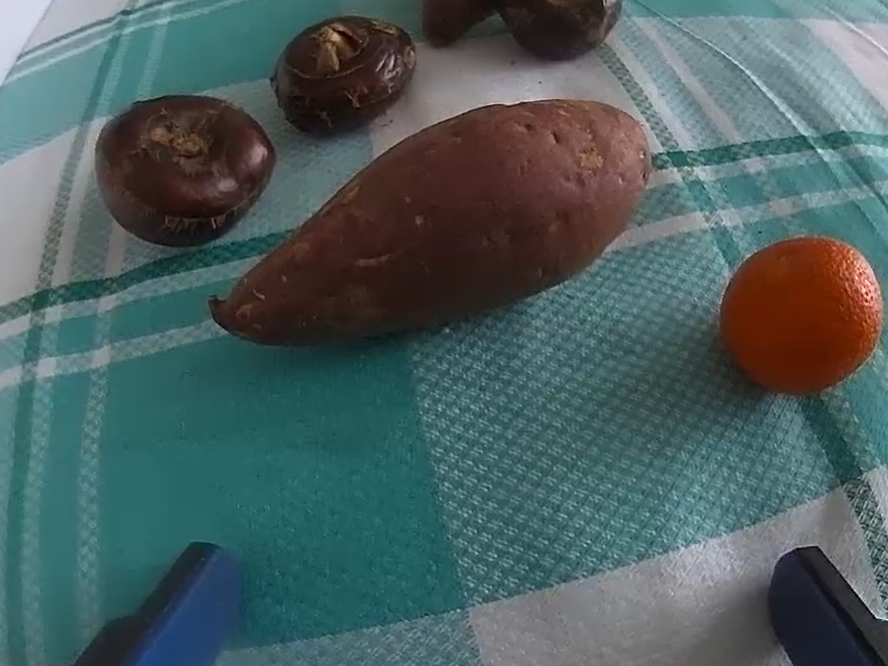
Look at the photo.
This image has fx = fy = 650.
**Question:** Would the large sweet potato near column 449, row 221 be narrow enough to fit between fingers spread 0.84 inches apart? Reply YES or NO.
**Answer:** NO

**Question:** Given the tangerine near column 802, row 312, is the large sweet potato near column 449, row 221 left or right of it in the image?
**Answer:** left

